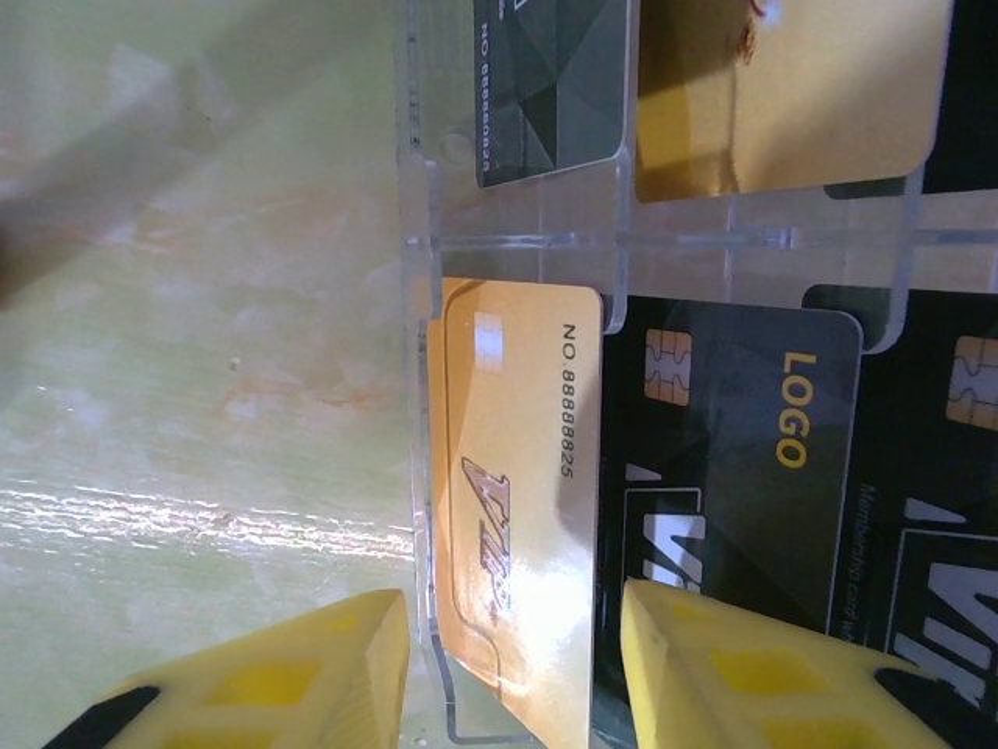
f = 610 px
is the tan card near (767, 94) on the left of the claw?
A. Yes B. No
B
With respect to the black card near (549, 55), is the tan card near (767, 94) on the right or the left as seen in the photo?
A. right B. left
A
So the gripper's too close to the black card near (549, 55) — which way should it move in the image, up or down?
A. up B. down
B
